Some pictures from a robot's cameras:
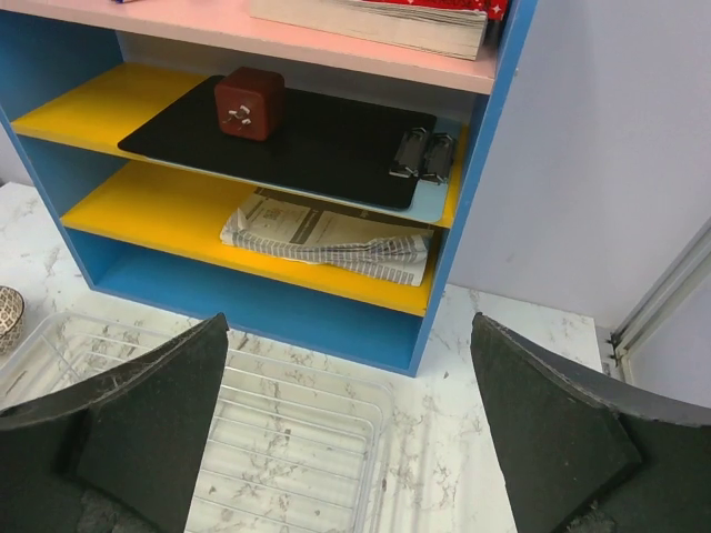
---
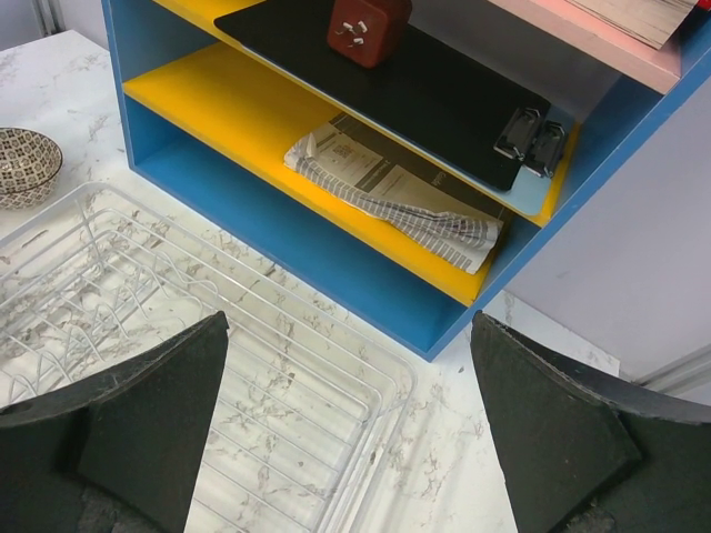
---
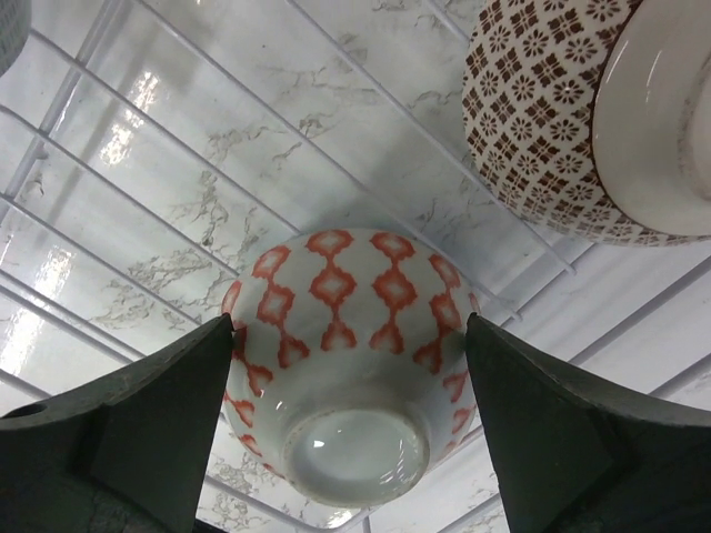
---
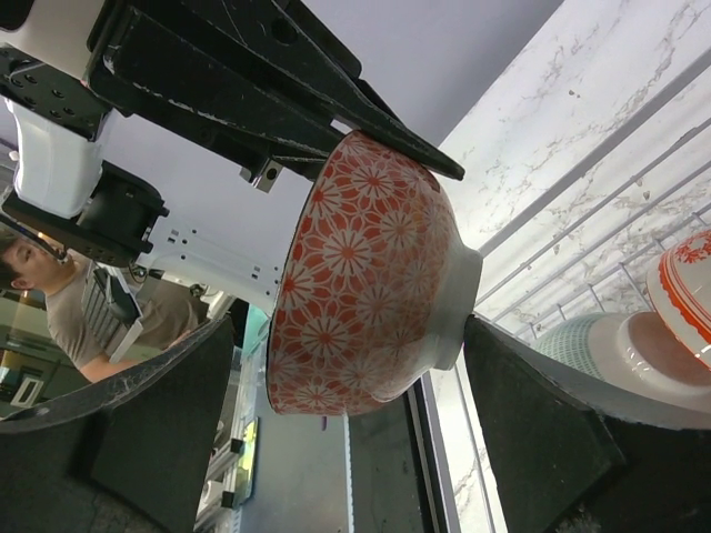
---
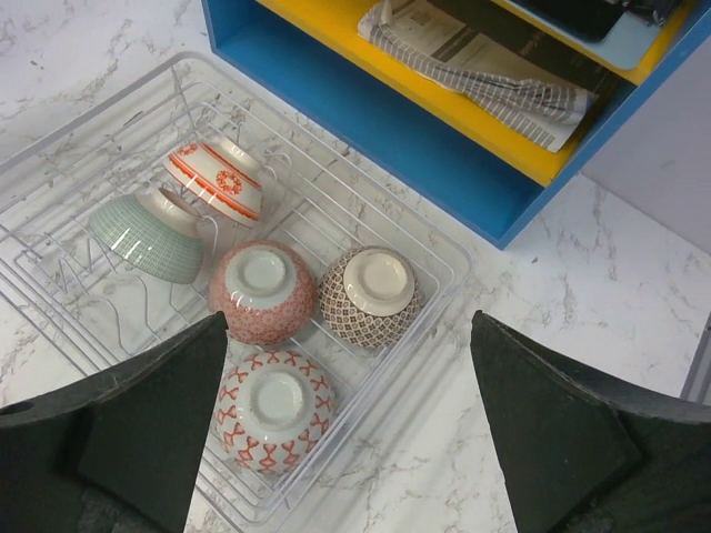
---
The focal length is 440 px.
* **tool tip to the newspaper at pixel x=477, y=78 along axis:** 35 cm
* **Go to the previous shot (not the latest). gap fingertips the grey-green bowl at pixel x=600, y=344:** 16 cm
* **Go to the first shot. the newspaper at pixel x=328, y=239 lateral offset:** left by 3 cm
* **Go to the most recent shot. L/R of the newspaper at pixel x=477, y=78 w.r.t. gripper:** right
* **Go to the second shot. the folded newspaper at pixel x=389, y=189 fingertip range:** 38 cm
